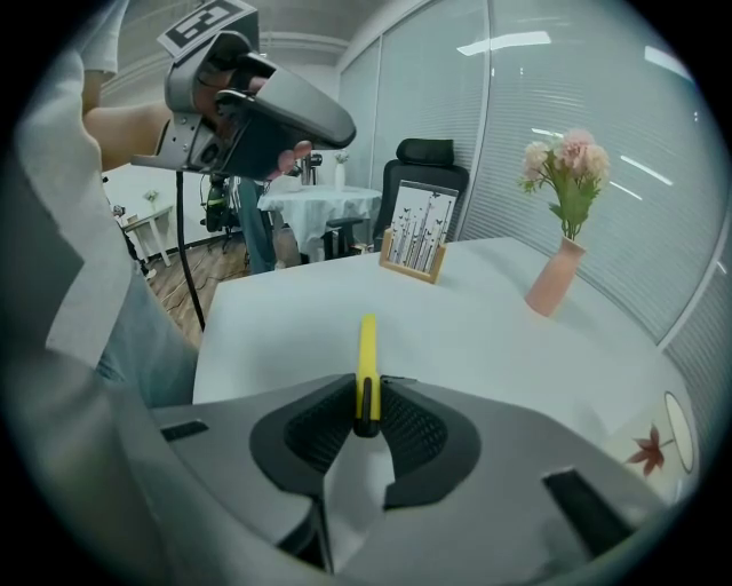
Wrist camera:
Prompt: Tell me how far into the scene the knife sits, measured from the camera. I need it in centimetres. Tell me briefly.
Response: Roughly 13 centimetres.

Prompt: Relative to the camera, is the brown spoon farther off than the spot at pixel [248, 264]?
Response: I don't see a brown spoon.

